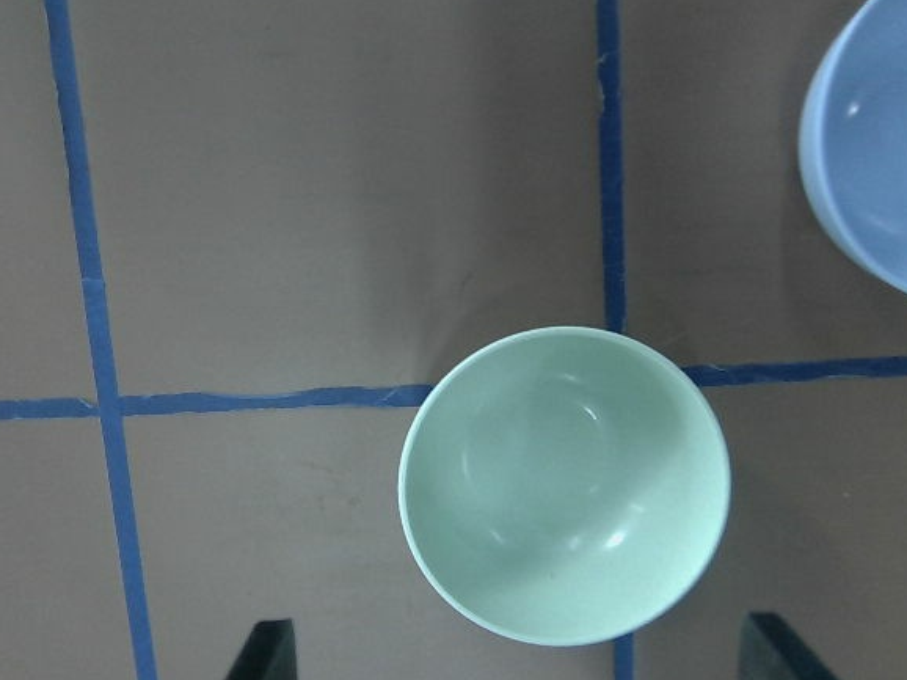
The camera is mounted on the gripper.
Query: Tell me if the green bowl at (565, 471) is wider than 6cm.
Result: yes
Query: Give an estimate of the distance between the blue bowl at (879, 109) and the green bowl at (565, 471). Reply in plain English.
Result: I get 20.9cm.
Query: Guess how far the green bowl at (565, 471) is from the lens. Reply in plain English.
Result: About 34.2cm from the camera.
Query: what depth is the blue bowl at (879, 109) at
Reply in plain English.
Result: About 31.3cm from the camera.
